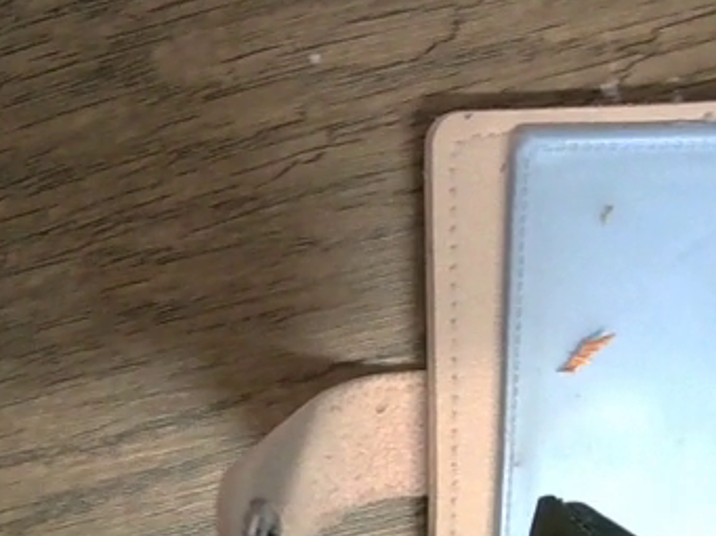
From the viewpoint of this photo, the point at x=177, y=505 is 0.132m away.
Looking through the camera, the point at x=110, y=83 is about 0.117m away.
The distance of the point at x=551, y=83 from the point at x=177, y=505 is about 0.090m.
The point at x=509, y=513 sits 0.141m from the camera.
The distance from the camera to the point at x=551, y=83 is 0.134m.
The z-distance from the camera to the point at x=152, y=263 is 0.124m.
The distance from the point at x=257, y=143 to the point at x=152, y=263 is 0.024m.
